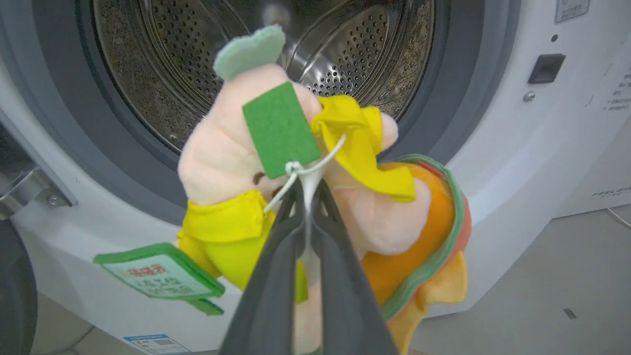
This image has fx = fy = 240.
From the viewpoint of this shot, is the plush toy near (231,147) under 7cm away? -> No
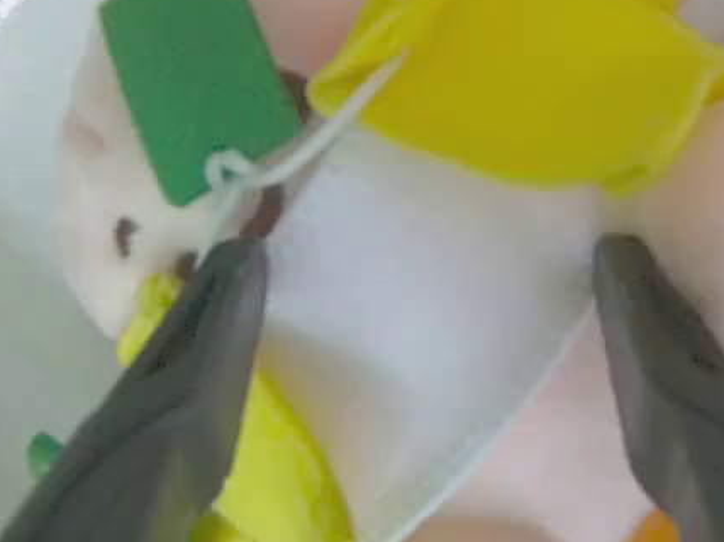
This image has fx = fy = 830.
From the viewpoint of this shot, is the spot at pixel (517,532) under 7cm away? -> No
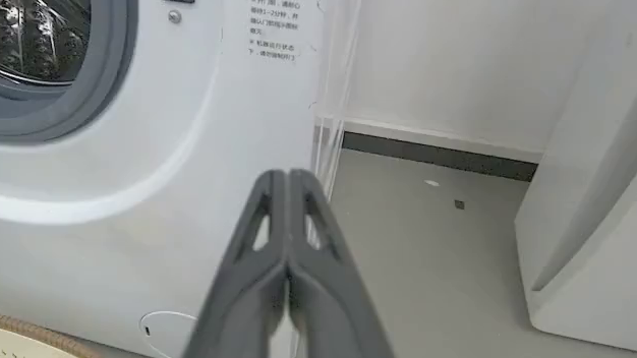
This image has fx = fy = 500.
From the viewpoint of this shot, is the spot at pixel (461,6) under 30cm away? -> No
